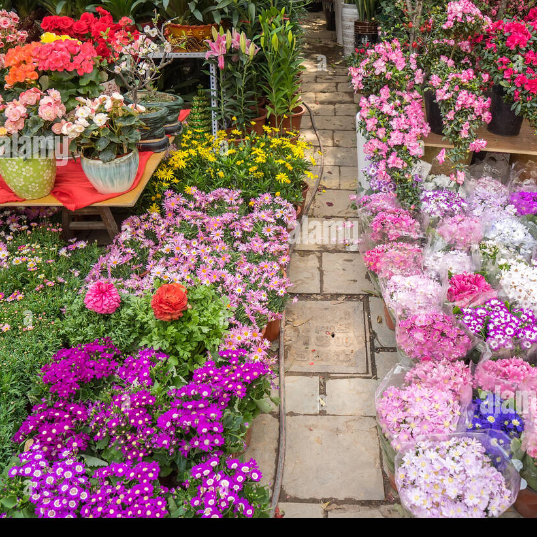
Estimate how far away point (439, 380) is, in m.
2.268
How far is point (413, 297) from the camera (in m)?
2.697
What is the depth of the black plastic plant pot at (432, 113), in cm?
405.9
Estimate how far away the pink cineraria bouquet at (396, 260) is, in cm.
298.6
